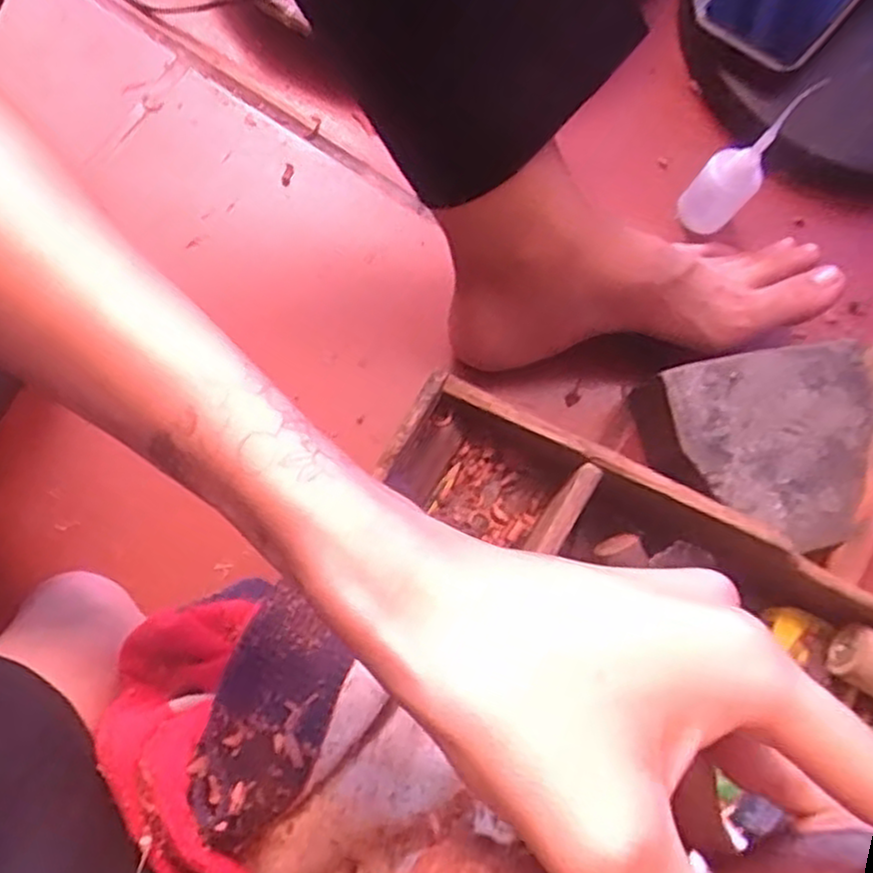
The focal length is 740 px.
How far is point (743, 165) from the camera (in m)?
0.445
